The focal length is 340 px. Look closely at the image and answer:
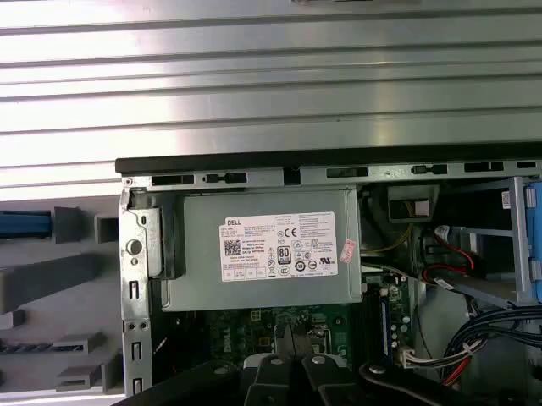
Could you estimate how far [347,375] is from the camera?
98 mm

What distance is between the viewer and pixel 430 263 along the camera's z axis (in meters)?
0.33

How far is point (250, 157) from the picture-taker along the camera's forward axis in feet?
0.69

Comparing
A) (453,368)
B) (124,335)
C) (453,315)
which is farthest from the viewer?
(453,315)

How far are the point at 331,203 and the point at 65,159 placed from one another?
0.32 metres

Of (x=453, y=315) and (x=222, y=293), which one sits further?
(x=453, y=315)

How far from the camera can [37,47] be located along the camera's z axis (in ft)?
1.25

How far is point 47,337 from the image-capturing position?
1.190 feet

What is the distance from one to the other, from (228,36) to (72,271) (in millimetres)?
305

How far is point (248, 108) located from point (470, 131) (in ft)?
0.86

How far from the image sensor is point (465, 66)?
15.42 inches

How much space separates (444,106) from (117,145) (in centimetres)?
38.2

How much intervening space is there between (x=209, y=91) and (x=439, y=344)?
0.38 m

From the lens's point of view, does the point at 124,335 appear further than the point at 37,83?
No

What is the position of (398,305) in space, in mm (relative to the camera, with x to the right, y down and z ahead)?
(139, 108, 363)

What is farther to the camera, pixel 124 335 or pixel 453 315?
pixel 453 315

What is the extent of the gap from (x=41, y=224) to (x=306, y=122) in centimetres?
29.4

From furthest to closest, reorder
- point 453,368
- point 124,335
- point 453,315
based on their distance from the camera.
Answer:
1. point 453,315
2. point 453,368
3. point 124,335

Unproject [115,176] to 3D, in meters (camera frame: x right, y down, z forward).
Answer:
(-0.177, -0.035, 0.379)

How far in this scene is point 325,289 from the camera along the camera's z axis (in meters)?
0.22

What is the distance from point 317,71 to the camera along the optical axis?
0.39 m

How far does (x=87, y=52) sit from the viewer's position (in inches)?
15.03

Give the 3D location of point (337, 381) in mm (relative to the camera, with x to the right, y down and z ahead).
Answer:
(19, 50, 96)
